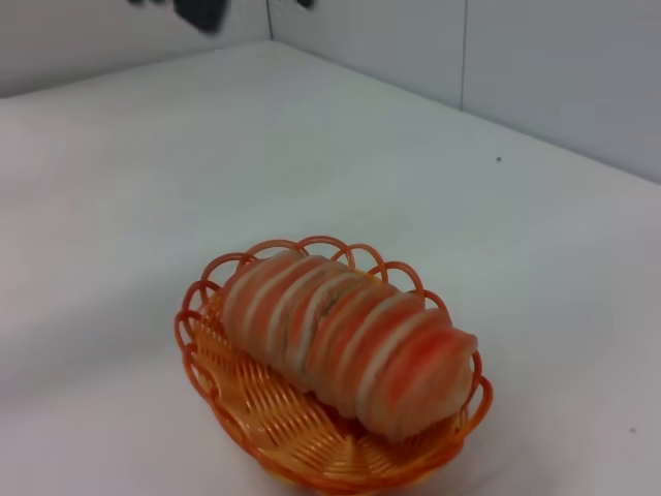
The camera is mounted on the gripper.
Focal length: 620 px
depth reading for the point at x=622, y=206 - 18.3in
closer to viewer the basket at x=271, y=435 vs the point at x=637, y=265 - The basket at x=271, y=435
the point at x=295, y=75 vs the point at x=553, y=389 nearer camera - The point at x=553, y=389
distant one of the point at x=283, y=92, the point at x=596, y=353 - The point at x=283, y=92
